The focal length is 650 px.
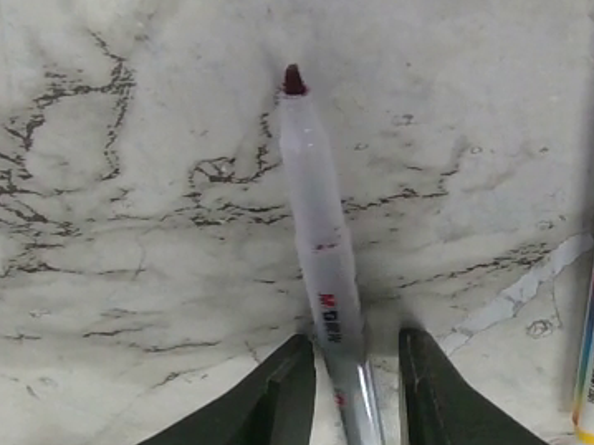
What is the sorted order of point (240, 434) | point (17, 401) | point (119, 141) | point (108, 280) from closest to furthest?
point (240, 434)
point (119, 141)
point (108, 280)
point (17, 401)

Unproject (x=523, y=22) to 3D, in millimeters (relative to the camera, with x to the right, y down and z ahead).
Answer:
(33, -29, 93)

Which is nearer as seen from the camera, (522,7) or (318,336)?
(522,7)

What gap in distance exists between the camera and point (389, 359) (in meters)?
0.150

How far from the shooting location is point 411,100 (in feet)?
0.338

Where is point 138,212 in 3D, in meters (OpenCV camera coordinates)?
(-0.029, -0.002, 0.124)

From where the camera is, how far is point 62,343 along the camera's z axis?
0.503ft

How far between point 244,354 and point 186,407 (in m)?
0.029

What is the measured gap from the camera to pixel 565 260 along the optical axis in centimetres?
12.4

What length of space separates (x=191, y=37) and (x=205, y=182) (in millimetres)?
27

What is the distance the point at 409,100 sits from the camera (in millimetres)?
103

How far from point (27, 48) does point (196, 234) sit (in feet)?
0.137

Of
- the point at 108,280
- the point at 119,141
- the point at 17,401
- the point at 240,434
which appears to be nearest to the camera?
the point at 240,434

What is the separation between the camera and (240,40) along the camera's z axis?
0.326 feet

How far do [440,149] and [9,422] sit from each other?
5.46 inches

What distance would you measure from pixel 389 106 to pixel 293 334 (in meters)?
0.062

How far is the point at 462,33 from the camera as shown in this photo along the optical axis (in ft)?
0.312

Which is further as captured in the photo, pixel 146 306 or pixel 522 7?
pixel 146 306

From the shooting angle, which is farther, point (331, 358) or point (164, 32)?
point (331, 358)

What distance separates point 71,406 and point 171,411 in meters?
0.025

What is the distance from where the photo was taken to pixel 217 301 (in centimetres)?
14.0

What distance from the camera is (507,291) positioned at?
0.132m

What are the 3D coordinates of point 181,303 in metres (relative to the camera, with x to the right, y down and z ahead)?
(-0.024, 0.017, 0.141)
